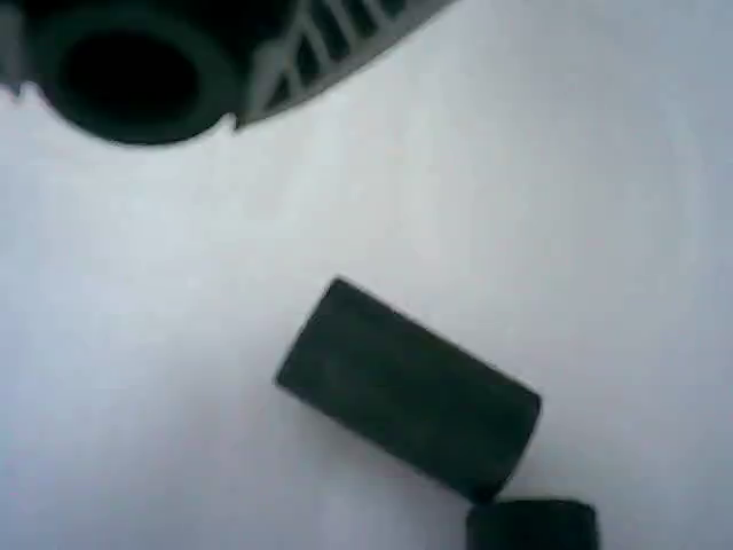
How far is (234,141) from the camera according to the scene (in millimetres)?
178

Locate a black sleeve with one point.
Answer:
(126,75)
